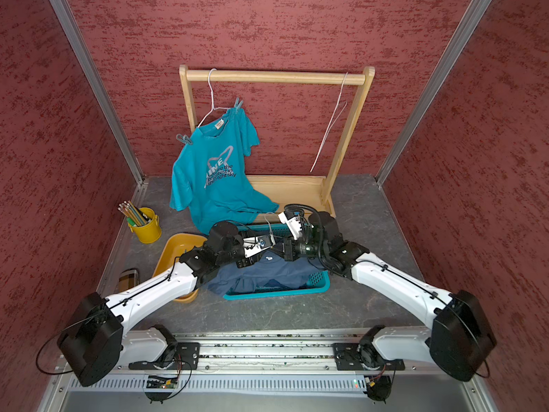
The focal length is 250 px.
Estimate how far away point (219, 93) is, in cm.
92.7
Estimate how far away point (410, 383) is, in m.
0.73
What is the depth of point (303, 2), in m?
0.72
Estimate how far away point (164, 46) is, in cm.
81.0
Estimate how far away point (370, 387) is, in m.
0.72
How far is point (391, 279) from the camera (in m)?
0.51
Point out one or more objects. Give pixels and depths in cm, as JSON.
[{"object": "grey-blue t-shirt", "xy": [226, 279], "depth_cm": 78.8}, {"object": "yellow tray", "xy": [176, 245], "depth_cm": 96.9}, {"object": "aluminium rail", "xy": [399, 364], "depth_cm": 74.2}, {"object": "wooden clothes rack", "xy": [312, 195], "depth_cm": 114.8}, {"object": "teal plastic basket", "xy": [320, 281], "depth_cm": 84.1}, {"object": "brown transparent case", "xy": [128, 278], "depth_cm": 86.9}]
